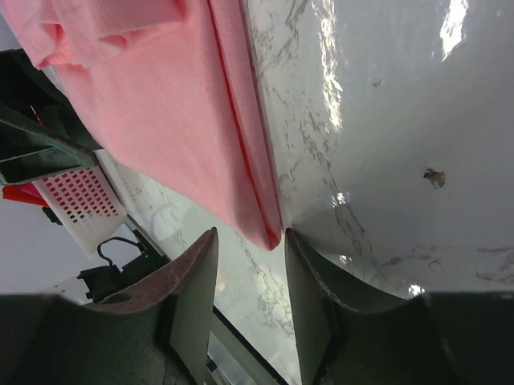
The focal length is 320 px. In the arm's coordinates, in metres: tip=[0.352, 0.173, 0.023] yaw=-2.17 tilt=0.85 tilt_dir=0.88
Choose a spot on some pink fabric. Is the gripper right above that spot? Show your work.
Pink fabric: at (154, 72)
Spot straight below the gripper: (251, 236)
Gap right in the image ≈ -0.067 m
Gap up in the image ≈ 0.057 m
Image right, in the arm's axes = (cos(yaw), sin(yaw)) = (cos(-2.17), sin(-2.17)) = (-0.564, -0.826)
Image up, in the arm's axes = (-sin(yaw), cos(yaw)) = (0.826, -0.564)
Move = gap right × image right + gap up × image up = -0.067 × (-0.564, -0.826) + 0.057 × (0.826, -0.564) = (0.085, 0.023) m
Goal = tip + move = (0.352, 0.173) + (0.085, 0.023) = (0.437, 0.196) m
Distance to move = √(0.085² + 0.023²) = 0.088 m
Lined up (within 0.02 m)? 0.088 ≥ 0.02, so no
